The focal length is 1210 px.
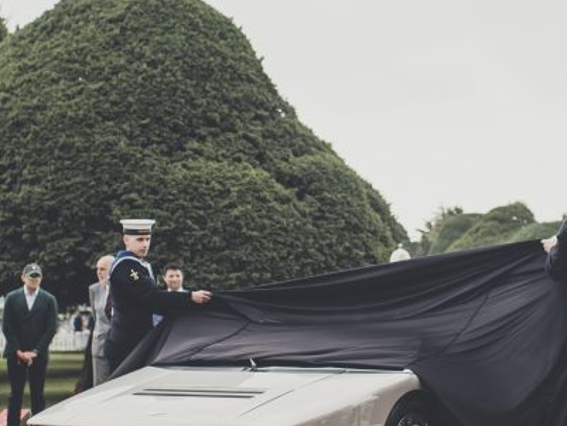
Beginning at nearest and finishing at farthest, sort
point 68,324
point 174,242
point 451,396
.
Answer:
point 451,396, point 174,242, point 68,324

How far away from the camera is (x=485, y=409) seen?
8351mm

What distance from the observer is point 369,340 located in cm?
878

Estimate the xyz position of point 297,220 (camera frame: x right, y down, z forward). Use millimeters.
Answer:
(234, 112, 19529)

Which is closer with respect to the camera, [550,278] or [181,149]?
[550,278]

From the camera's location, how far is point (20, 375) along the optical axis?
45.2 feet

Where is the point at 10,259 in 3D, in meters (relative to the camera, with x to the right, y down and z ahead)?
(-4.21, 0.71, 19.03)

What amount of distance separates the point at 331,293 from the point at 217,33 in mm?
12894

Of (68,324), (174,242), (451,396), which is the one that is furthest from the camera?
(68,324)

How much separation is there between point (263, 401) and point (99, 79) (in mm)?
13225

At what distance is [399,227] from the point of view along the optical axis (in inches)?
868

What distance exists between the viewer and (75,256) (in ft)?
61.7

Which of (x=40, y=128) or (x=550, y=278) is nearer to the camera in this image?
(x=550, y=278)

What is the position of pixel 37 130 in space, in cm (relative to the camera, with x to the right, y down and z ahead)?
(-391, -131, 1951)

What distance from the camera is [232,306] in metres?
9.65

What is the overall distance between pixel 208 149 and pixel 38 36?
415cm

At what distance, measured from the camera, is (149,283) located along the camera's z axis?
9838 mm

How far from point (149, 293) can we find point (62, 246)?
922 centimetres

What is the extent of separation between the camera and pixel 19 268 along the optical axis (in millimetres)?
18991

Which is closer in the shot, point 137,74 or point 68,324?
point 137,74

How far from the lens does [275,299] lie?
9.56 metres

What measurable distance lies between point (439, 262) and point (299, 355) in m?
1.38

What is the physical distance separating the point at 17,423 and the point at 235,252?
5519 mm
